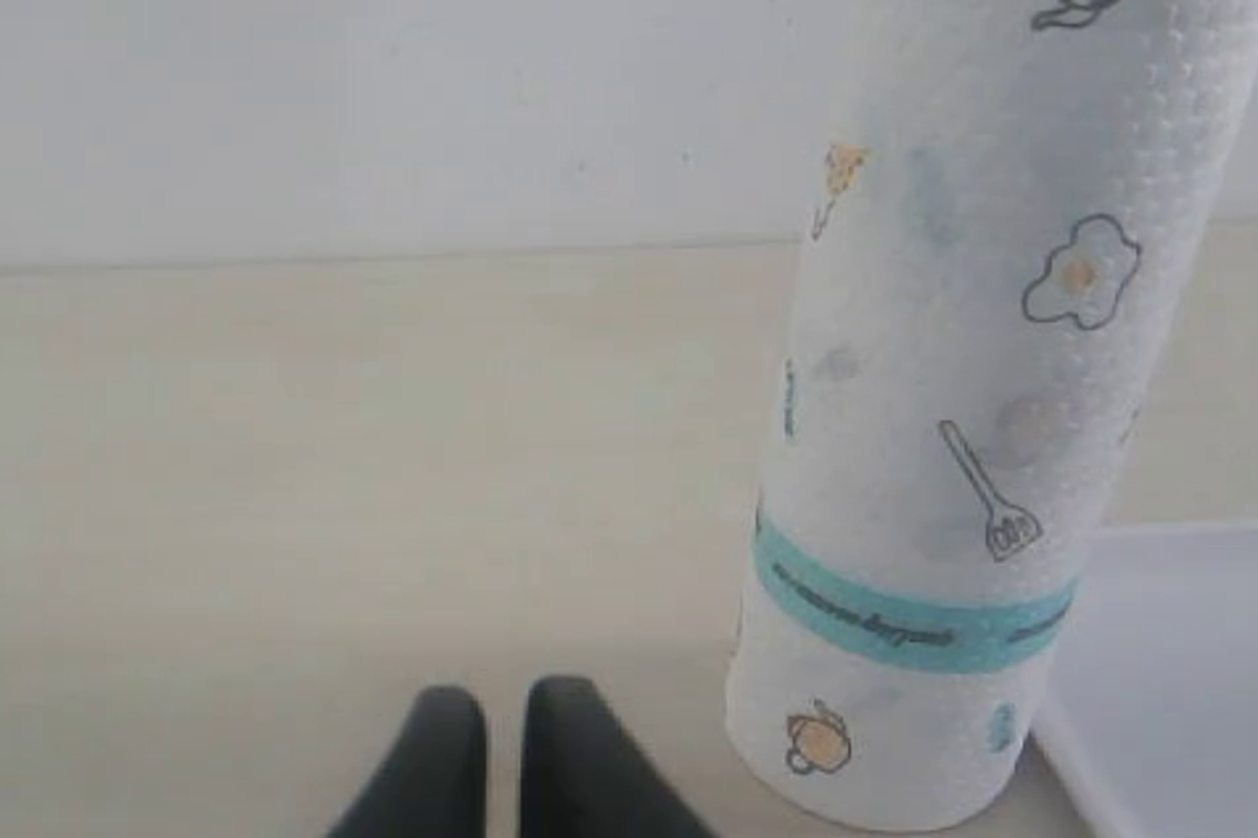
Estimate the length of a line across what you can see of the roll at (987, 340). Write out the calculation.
Physical size ≈ 7.5 cm
Edges: (800, 277), (1143, 392)
Apparent size = √((1143 - 800)² + (392 - 277)²) = 362 px
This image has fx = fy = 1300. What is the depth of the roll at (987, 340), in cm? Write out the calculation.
Distance from the camera = focal length · physical size / apparent size = 1300 · 7.5 / 362 = 26.9 cm
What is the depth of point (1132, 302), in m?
0.26
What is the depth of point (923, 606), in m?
0.30
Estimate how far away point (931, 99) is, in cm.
24.7
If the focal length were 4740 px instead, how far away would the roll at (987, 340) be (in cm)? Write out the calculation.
Distance from the camera = focal length · physical size / apparent size = 4740 · 7.5 / 362 = 98.2 cm
